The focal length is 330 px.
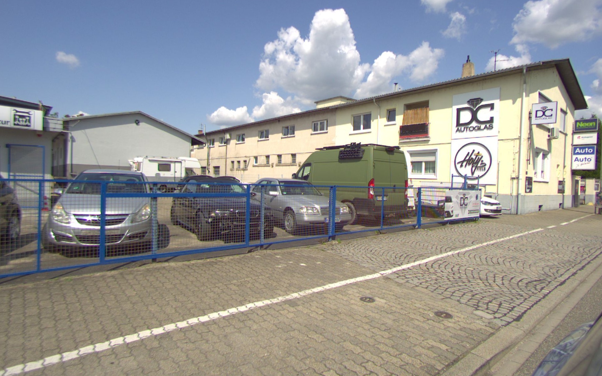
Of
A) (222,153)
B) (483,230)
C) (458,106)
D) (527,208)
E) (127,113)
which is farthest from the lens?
(222,153)

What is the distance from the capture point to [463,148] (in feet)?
62.5

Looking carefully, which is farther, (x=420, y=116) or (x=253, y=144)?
(x=253, y=144)

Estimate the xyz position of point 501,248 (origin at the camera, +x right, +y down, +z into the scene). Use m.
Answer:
(4.52, 1.32, 7.52)

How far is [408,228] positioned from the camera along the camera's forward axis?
10.1 meters

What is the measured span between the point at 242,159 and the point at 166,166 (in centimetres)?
1208

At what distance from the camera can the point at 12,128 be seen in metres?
10.7

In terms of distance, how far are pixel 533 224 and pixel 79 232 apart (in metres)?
14.2

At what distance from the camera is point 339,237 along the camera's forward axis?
784 centimetres

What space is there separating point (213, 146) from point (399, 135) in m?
27.5

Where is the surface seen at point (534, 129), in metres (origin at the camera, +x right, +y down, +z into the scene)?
(12.11, -2.92, 17.23)

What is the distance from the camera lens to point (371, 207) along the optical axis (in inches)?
342

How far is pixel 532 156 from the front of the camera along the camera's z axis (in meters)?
16.9

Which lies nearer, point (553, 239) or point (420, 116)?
point (553, 239)

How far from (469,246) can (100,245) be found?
297 inches

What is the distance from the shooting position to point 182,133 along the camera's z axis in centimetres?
3416

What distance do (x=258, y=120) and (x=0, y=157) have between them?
24484mm

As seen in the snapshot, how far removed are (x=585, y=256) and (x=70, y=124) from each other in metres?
33.7

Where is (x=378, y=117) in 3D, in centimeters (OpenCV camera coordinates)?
(550, -482, 2353)

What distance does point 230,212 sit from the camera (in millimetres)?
7083

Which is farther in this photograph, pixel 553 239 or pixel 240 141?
pixel 240 141

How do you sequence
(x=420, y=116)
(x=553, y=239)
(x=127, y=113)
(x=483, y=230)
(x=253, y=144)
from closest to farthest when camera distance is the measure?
1. (x=553, y=239)
2. (x=483, y=230)
3. (x=420, y=116)
4. (x=127, y=113)
5. (x=253, y=144)

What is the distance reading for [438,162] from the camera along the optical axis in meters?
20.3
